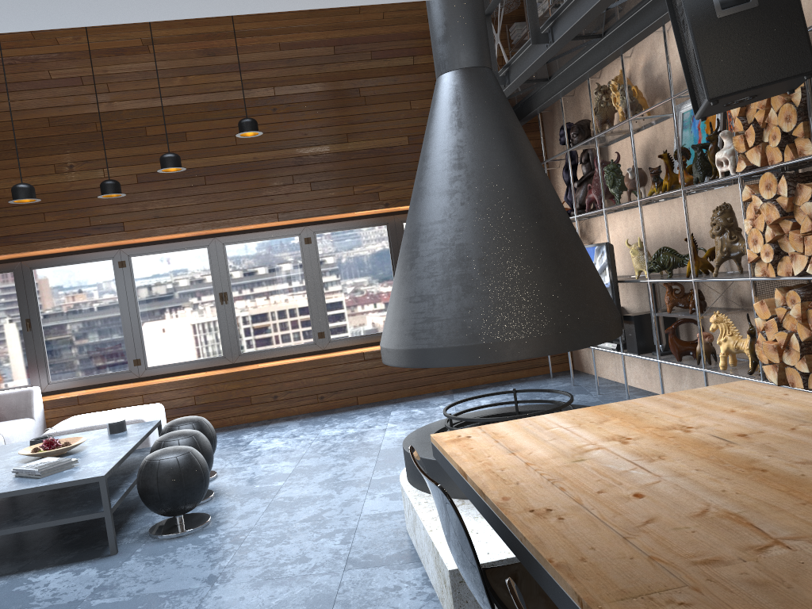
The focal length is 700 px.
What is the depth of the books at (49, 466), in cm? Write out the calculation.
Endpoints: (17, 476), (76, 458)
Real span: about 35.4 cm
Apparent span = sqrt((76 - 17)^2 + (476 - 458)^2) = 62 px
Distance from the camera = focal length * real span / apparent span = 700 * 35.4 / 62 = 399.7 cm
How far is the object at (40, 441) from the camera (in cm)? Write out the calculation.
Endpoints: (29, 442), (52, 436)
Real span: about 17.0 cm
Apparent span = sqrt((52 - 29)^2 + (442 - 436)^2) = 24 px
Distance from the camera = focal length * real span / apparent span = 700 * 17.0 / 24 = 495.8 cm
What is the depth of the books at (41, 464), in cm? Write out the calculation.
Endpoints: (14, 472), (70, 457)
Real span: about 33.1 cm
Apparent span = sqrt((70 - 14)^2 + (472 - 457)^2) = 58 px
Distance from the camera = focal length * real span / apparent span = 700 * 33.1 / 58 = 399.5 cm
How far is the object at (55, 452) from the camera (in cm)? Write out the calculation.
Endpoints: (20, 454), (86, 439)
Real span: about 43.7 cm
Apparent span = sqrt((86 - 20)^2 + (454 - 439)^2) = 68 px
Distance from the camera = focal length * real span / apparent span = 700 * 43.7 / 68 = 449.9 cm
